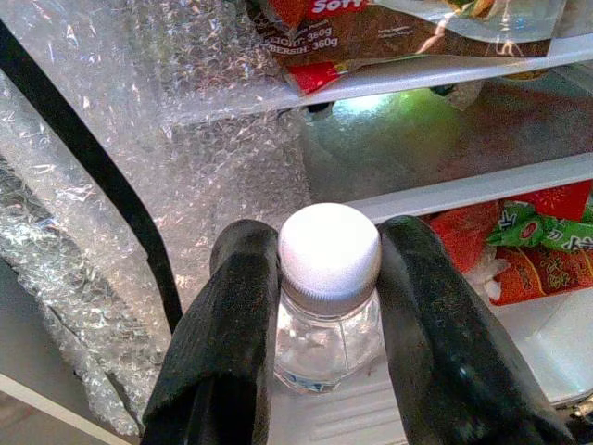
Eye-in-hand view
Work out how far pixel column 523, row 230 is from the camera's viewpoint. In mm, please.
Estimated at 505 mm.
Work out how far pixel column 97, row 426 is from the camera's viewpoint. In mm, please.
Estimated at 261 mm.
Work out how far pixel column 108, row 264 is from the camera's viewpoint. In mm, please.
Estimated at 179 mm.
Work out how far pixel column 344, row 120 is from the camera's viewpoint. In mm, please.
Estimated at 532 mm.
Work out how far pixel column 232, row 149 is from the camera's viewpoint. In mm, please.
Estimated at 245 mm.
